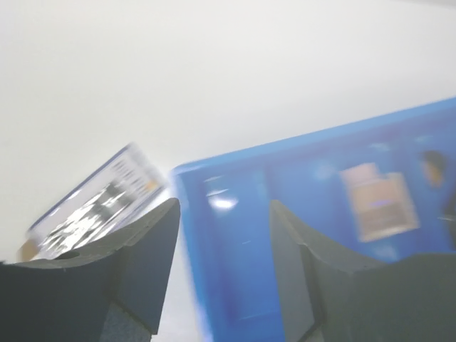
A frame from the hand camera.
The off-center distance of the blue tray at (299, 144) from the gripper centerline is 0.071 metres to the right.
